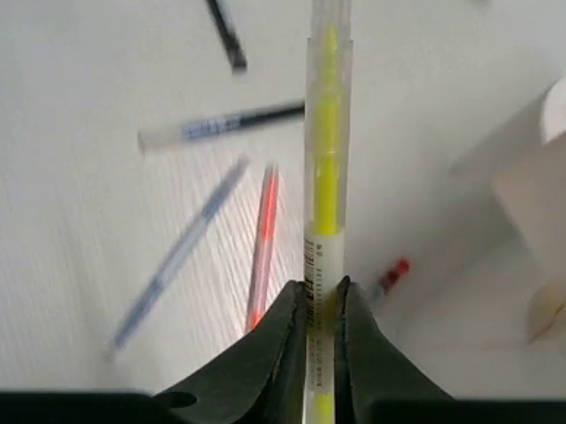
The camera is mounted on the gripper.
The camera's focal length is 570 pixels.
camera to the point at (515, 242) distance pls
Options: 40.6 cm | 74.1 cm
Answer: 40.6 cm
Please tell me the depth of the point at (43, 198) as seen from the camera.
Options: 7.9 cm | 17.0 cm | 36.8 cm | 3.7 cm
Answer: 36.8 cm
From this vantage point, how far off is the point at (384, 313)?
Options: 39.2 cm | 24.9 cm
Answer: 39.2 cm
